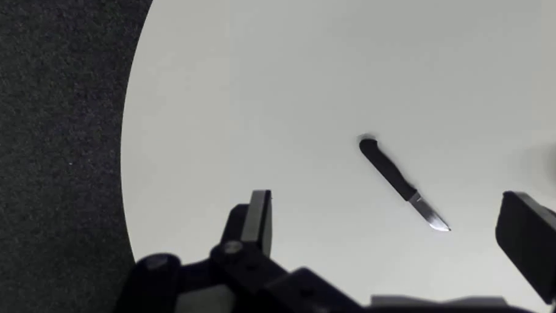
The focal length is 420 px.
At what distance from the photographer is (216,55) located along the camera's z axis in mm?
537

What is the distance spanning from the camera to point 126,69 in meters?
1.33

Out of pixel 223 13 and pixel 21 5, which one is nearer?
pixel 223 13

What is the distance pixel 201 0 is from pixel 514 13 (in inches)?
14.60

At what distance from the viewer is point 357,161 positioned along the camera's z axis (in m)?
0.55

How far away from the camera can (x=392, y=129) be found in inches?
20.79

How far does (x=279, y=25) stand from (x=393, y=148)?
0.21 m

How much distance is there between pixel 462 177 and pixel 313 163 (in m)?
0.20

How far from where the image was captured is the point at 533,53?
0.47 metres

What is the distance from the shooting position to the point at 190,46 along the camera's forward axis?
1.770 ft

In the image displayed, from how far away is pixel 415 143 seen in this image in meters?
0.53

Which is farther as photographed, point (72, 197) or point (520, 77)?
point (72, 197)

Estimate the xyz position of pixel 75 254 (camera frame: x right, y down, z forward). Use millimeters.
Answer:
(-749, 364, 1593)

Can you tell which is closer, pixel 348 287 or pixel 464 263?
pixel 464 263

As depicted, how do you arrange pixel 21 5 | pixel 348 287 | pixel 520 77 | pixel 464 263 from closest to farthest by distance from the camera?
pixel 520 77, pixel 464 263, pixel 348 287, pixel 21 5

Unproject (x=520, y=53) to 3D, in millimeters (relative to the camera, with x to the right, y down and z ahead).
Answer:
(286, -122, 476)

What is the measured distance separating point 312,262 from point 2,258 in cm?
153.1

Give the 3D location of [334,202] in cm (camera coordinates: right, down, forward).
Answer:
(7.8, 6.3, 57.3)

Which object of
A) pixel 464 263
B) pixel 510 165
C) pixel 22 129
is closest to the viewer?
pixel 510 165

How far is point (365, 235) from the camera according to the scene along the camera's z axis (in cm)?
58.1

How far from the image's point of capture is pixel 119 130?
1.40 meters

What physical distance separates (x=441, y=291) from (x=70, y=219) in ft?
4.49

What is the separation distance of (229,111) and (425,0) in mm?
278
